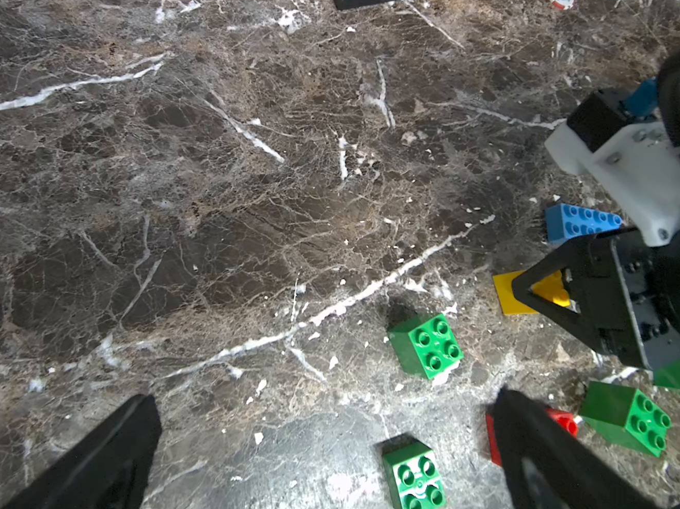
> If the photo is cropped starting at the lower edge, would the green end brick at column 417, row 493 be removed before the blue brick at column 572, row 222?
Yes.
> Is the x-value of the green end brick at column 417, row 493 larger than that of the blue brick at column 572, row 222 in the image?
No.
> If someone pokes the left side of the green end brick at column 417, row 493 from the camera's perspective, does it slide farther or closer with respect to the blue brick at column 572, row 222?
Closer.
